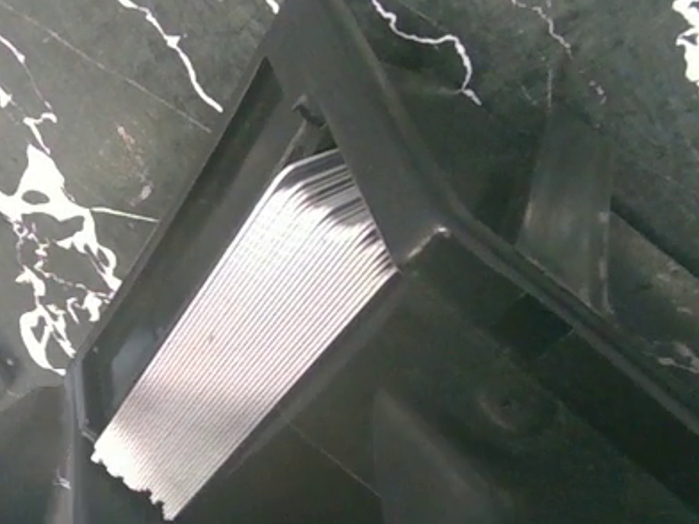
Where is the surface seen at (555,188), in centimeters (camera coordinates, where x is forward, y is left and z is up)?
(12.9, -3.2, 1.1)

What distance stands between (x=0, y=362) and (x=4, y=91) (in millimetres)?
94

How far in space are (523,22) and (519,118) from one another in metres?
0.019

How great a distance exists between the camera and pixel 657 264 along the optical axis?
167 millimetres

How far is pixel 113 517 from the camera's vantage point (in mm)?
156

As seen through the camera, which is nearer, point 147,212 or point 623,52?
point 623,52

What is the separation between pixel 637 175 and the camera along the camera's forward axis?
0.535 feet

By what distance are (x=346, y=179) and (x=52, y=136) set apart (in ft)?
0.363

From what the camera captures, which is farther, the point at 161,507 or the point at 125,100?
the point at 125,100

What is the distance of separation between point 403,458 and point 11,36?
0.143 metres

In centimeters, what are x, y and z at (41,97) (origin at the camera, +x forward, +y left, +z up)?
(19.3, 8.0, 4.3)

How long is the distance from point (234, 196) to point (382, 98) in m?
0.037

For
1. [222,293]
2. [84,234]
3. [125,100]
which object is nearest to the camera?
[222,293]

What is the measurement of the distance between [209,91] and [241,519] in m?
0.097

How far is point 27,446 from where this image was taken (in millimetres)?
114

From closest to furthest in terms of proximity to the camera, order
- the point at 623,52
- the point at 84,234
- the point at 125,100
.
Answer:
the point at 623,52
the point at 125,100
the point at 84,234

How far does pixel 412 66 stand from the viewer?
6.50 inches

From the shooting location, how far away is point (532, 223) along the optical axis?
0.116m

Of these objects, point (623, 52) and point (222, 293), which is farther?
point (623, 52)

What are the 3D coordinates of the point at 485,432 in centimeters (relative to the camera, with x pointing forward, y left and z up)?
(11.4, -1.9, -2.5)

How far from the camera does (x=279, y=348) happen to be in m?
0.135

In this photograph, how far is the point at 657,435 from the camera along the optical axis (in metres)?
0.109

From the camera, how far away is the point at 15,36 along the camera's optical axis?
0.187 m
